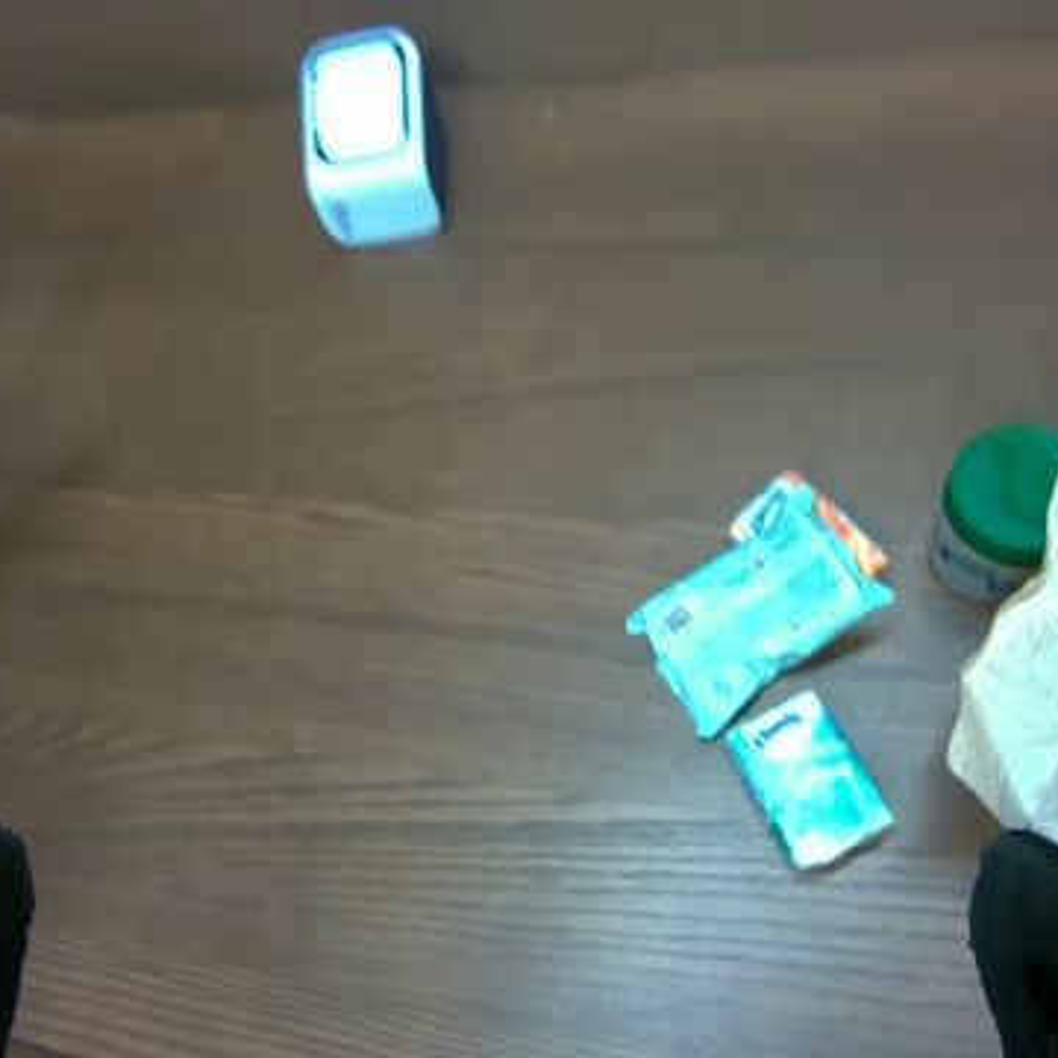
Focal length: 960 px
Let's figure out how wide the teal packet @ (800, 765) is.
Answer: Approximately 5.0 centimetres
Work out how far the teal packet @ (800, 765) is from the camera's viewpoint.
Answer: Approximately 46.9 centimetres
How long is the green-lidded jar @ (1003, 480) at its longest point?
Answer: Approximately 9.0 centimetres
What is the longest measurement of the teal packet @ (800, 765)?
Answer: Approximately 7.5 centimetres
